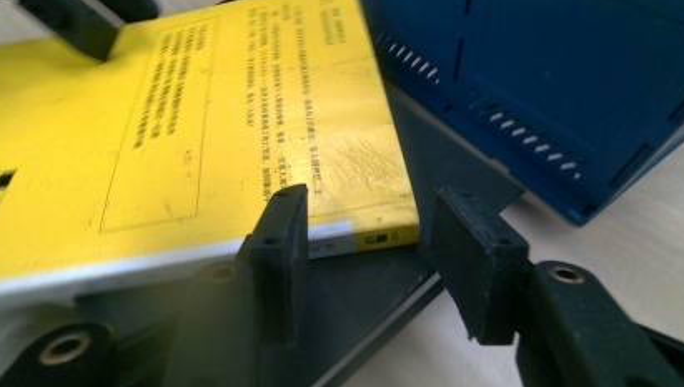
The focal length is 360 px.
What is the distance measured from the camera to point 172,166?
13.4 cm

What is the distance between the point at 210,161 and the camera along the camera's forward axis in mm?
131

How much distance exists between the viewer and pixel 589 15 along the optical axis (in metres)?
0.112

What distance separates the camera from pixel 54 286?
0.113m

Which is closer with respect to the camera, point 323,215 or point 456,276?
point 456,276

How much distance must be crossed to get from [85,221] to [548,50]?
17.5 cm

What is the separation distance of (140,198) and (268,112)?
5.6cm

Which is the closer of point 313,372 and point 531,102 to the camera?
point 313,372

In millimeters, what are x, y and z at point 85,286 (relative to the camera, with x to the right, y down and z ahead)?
(-80, 29, 111)

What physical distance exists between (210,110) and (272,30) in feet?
0.171

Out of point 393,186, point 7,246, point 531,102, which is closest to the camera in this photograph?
point 393,186

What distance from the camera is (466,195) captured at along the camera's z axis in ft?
0.292

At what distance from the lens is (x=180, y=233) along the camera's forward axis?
0.340 feet

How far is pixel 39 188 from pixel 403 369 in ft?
0.502

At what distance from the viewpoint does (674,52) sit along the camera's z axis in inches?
3.93

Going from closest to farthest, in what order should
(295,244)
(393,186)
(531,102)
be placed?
(295,244), (393,186), (531,102)

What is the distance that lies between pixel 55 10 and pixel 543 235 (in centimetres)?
23.3

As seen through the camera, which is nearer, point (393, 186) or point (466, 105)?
point (393, 186)

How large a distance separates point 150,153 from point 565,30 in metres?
0.155

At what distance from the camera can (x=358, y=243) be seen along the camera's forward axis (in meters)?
0.120

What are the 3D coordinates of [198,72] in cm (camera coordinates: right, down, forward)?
(-6.4, -5.4, 16.0)

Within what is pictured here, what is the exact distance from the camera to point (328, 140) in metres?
0.114

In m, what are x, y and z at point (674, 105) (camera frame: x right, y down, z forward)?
(0.098, -0.026, 0.107)
